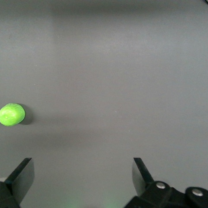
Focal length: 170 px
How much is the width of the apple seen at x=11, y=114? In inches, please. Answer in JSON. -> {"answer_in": 3.3}
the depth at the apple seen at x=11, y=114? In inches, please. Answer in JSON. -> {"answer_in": 20.7}
